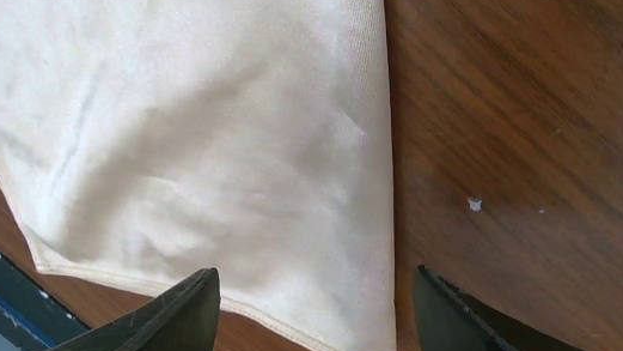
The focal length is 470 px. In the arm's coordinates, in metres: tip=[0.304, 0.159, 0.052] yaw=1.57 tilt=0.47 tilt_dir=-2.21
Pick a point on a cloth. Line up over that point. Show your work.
Cloth: at (170, 92)
Where the gripper would land: (356, 210)
Gap right in the image ~ -0.080 m
Gap up in the image ~ 0.036 m
Image right, in the arm's axes = (cos(yaw), sin(yaw)) = (cos(1.57), sin(1.57)) = (0.001, 1.000)
Image up, in the arm's axes = (-sin(yaw), cos(yaw)) = (-1.000, 0.001)
Move = gap right * image right + gap up * image up = -0.080 * (0.001, 1.000) + 0.036 * (-1.000, 0.001) = (-0.036, -0.080) m
New position = tip + move = (0.304, 0.159) + (-0.036, -0.080) = (0.268, 0.079) m
Distance to move = sqrt((-0.036)**2 + (-0.080)**2) = 0.088 m
Lined up already (within 0.02 m)? 0.088 >= 0.02, so no
